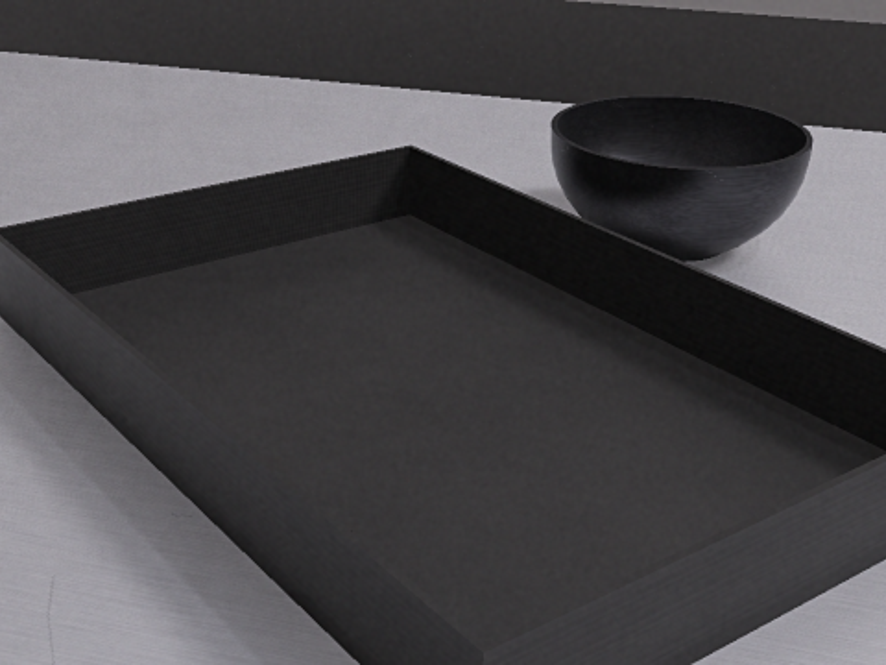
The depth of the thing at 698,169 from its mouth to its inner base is 5 cm.
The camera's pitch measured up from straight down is 65 degrees.
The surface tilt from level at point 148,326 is 0 degrees.
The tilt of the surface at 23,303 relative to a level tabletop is 90 degrees.
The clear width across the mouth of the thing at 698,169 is 10 cm.
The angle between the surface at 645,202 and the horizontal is 77 degrees.
